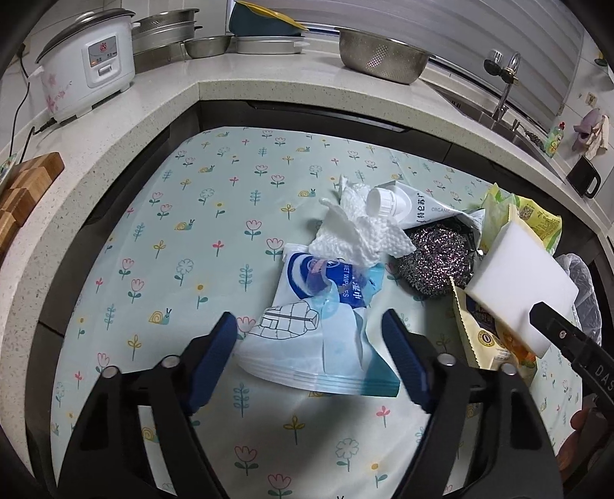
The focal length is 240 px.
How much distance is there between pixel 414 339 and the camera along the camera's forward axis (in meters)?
0.085

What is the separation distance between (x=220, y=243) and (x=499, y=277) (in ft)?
0.770

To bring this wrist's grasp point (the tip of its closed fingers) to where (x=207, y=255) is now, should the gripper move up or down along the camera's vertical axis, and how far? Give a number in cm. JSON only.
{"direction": "up", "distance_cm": 2.9}

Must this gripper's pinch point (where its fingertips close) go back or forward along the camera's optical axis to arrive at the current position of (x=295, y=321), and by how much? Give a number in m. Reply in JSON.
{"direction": "back", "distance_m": 0.020}

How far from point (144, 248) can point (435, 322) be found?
280mm

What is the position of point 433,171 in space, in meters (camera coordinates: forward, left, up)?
(0.325, -0.201, 0.124)

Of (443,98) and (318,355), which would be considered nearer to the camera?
(318,355)

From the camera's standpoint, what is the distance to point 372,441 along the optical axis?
4.69 inches

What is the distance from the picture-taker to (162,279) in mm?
178

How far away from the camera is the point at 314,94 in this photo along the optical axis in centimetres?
33.3

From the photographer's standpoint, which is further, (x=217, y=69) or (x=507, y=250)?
(x=217, y=69)

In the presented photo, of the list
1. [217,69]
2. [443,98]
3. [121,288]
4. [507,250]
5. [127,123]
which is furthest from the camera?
[443,98]

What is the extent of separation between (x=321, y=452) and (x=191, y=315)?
13.9 cm

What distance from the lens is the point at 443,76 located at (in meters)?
0.640

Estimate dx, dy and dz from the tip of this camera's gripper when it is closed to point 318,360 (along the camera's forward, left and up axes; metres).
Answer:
(-0.030, -0.005, -0.016)

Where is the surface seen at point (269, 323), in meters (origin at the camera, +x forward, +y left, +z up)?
(0.111, 0.019, -0.036)

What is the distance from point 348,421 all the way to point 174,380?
0.123 metres

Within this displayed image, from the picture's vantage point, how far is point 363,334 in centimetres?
11.0

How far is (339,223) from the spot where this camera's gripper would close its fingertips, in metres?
0.078

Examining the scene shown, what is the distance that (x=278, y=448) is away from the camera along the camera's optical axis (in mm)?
113

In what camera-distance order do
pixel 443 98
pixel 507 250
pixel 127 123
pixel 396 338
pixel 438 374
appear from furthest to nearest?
pixel 443 98, pixel 127 123, pixel 507 250, pixel 396 338, pixel 438 374

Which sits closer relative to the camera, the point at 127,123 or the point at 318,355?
the point at 318,355

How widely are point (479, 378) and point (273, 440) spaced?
12.9cm

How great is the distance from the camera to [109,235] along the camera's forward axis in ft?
0.656

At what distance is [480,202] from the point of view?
30.0 cm

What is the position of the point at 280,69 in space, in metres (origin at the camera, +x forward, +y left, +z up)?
(0.379, 0.056, 0.367)

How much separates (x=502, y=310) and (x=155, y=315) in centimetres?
27.0
